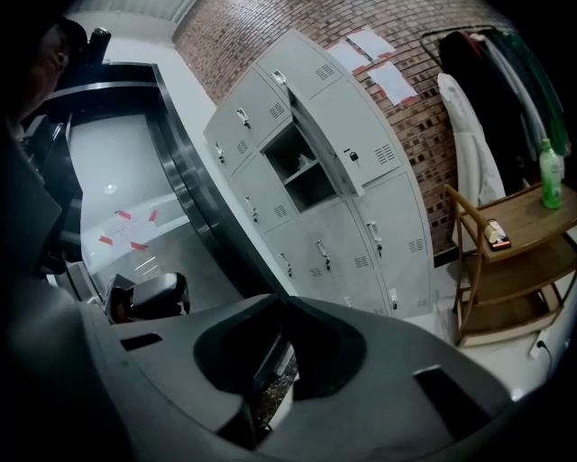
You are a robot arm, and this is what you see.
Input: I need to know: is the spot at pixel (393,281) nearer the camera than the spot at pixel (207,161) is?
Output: yep
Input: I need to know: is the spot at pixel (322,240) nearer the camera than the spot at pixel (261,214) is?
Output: yep
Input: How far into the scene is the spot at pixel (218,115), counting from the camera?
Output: Roughly 69.5 centimeters.
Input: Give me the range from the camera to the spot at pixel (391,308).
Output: Roughly 71.2 centimeters.
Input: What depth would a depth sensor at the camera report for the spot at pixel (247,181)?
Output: The spot at pixel (247,181) sits about 81.6 centimeters away.
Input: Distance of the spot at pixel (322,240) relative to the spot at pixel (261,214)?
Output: They're about 41.5 centimeters apart.
